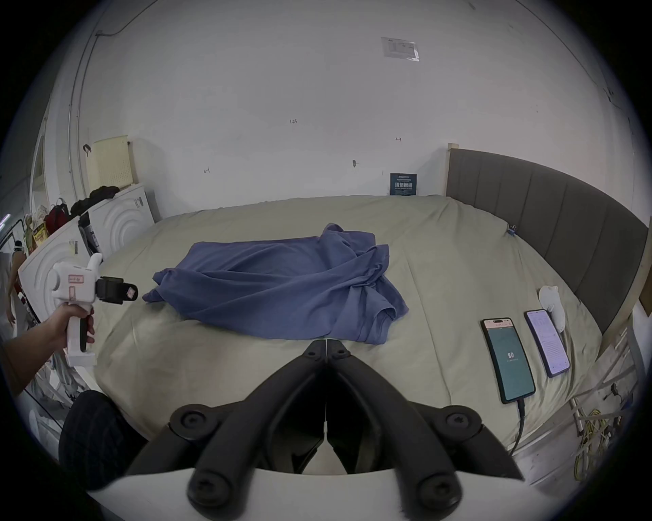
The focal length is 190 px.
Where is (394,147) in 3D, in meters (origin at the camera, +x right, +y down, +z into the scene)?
(0.408, -0.680, 0.985)

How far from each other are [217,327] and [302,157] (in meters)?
1.051

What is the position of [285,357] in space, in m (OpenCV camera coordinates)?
(-0.062, 0.146, 0.264)

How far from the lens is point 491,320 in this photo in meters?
0.264

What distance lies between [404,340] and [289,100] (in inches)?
49.39

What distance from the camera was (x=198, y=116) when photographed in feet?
2.833

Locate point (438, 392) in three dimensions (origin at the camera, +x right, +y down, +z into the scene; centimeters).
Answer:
(15.4, 18.1, 19.4)

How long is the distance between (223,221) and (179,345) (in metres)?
0.715

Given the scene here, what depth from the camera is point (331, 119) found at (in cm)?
92.0

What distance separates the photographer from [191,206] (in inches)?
47.86

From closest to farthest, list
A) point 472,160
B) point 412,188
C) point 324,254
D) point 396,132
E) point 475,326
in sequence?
1. point 475,326
2. point 324,254
3. point 472,160
4. point 396,132
5. point 412,188

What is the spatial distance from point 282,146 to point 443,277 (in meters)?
1.092

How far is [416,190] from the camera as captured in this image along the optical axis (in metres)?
1.112

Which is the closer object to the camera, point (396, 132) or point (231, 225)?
point (231, 225)

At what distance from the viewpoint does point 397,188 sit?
111.8 cm

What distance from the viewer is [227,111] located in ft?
2.853

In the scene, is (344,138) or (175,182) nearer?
(344,138)

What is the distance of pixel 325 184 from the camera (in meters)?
1.129

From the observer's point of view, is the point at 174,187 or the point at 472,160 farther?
the point at 174,187

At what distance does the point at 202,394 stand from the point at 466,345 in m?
0.416

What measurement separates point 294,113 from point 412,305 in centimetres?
115.4

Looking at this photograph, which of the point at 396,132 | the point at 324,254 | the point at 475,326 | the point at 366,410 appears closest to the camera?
the point at 366,410

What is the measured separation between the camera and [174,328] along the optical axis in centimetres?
29.9
